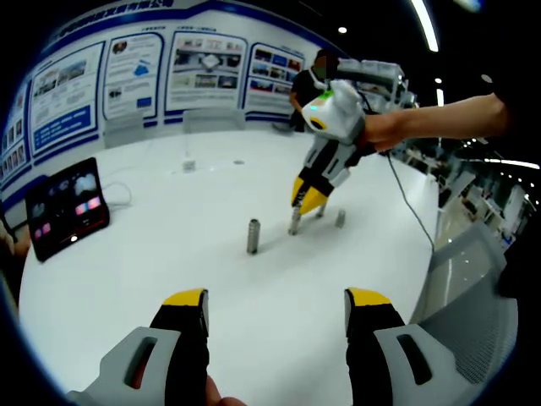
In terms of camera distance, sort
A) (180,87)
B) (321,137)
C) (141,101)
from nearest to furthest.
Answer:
(321,137), (141,101), (180,87)

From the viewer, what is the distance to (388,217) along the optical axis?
1.345 feet

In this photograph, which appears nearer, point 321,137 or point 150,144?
point 321,137

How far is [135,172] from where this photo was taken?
0.422 meters

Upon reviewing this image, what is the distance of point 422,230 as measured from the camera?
38.1 cm

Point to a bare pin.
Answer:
[340,218]

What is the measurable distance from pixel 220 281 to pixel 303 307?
10.9 cm

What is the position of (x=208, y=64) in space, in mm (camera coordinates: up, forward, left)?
(1641, 1477, 748)

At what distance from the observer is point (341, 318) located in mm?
180

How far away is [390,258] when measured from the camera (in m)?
0.279

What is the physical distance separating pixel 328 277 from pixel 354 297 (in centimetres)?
15.8

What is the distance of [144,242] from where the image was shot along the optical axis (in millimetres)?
230

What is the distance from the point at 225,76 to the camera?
1.689 meters

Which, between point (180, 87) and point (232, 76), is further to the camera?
point (232, 76)

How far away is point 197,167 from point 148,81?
1773mm

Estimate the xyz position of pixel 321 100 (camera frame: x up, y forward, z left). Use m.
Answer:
(0.139, 0.198, -0.063)

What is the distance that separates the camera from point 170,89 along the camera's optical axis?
4.607 feet

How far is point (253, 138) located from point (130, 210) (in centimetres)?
77.0
